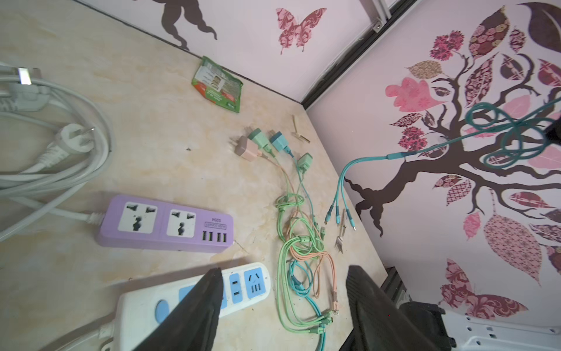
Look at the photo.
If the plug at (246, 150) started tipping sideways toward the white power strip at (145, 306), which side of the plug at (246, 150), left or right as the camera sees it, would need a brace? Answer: left
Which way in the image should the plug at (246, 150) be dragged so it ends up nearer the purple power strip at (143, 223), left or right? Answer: left
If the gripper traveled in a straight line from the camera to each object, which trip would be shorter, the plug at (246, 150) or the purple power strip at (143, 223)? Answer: the purple power strip
